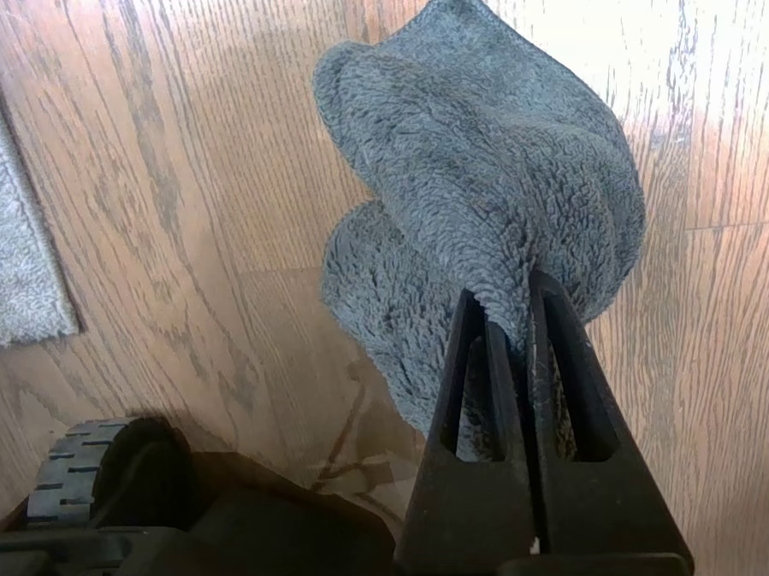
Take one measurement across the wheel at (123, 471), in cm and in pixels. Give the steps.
Real size ≈ 12.7 cm
Edges: (38, 471), (187, 471)
Size in the image = 187 - 38 = 149 px
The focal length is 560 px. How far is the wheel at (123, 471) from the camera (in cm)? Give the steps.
Distance from the camera = focal length · real size / size in the image = 560 · 12.7 / 149 = 47.7 cm
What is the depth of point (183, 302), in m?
0.48
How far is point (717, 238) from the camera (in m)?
0.47
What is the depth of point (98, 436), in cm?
45.0
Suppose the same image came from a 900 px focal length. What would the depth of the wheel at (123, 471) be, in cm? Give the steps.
Distance from the camera = focal length · real size / size in the image = 900 · 12.7 / 149 = 76.7 cm
